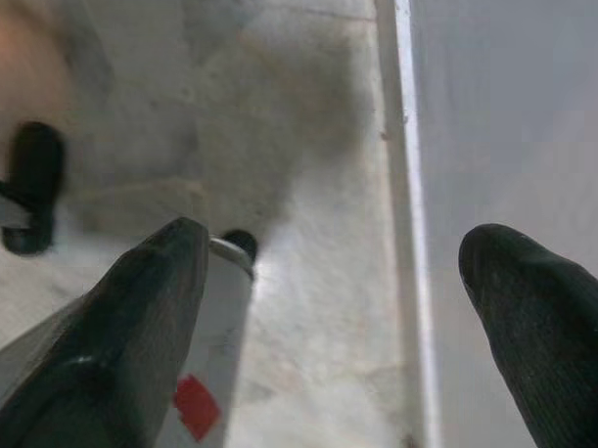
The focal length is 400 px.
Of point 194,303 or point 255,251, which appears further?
point 255,251

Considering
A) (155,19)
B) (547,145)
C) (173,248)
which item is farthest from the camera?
(155,19)

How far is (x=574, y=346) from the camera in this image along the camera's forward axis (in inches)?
2.48

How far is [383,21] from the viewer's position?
0.578m

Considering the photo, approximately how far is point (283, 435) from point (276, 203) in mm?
391

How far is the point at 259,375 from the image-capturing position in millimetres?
655

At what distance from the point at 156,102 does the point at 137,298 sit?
0.592 meters

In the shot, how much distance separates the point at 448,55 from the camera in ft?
1.402

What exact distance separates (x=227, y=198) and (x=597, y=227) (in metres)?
0.471

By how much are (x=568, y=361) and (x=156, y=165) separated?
0.607 meters

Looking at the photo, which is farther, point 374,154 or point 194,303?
point 374,154

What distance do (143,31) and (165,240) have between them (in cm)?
60.6

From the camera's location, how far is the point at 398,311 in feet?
2.129

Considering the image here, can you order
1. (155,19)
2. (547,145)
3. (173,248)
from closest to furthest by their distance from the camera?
1. (173,248)
2. (547,145)
3. (155,19)

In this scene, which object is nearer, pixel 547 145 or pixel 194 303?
pixel 194 303

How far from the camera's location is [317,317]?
25.45 inches

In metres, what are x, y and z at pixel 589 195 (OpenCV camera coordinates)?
(0.195, -0.019, 0.264)

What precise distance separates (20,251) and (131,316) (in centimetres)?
64.4

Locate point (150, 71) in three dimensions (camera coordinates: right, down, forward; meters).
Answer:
(-0.221, -0.226, 0.586)

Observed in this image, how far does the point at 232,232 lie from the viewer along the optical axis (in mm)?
620

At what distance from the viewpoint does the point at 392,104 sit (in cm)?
57.6

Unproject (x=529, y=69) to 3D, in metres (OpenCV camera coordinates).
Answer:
(0.179, -0.120, 0.303)

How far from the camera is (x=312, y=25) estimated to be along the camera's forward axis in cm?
59.5
